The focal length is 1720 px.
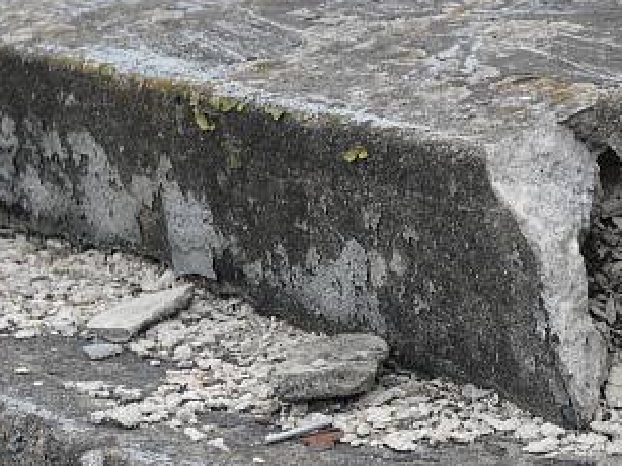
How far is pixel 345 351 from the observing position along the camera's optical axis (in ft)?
7.89

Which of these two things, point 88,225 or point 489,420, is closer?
point 489,420

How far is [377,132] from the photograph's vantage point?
2386 mm

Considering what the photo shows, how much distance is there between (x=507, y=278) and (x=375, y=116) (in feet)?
1.12

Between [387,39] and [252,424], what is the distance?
75 cm

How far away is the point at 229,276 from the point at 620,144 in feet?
2.60

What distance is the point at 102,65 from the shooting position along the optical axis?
9.67ft

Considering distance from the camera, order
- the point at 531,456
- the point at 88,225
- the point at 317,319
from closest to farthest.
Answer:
the point at 531,456
the point at 317,319
the point at 88,225

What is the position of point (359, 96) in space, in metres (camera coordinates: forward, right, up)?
(2.53, 0.07, 0.20)

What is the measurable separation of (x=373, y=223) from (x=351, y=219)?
5 centimetres

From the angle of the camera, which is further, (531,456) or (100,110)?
(100,110)

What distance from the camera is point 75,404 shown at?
244cm

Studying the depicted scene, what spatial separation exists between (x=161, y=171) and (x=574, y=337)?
2.93 ft

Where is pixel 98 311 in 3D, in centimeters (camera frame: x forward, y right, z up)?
(285, -34, -13)

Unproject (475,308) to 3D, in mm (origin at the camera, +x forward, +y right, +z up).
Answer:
(2292, 219, -102)

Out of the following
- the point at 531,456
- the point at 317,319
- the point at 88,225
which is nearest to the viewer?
the point at 531,456

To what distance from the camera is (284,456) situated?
7.29 ft

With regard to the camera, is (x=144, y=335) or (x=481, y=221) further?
(x=144, y=335)

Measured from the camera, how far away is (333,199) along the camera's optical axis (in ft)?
8.11

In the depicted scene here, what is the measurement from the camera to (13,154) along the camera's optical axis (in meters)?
3.23

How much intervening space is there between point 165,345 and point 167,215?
0.26m

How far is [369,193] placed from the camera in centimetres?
241

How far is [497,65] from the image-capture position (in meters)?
2.53
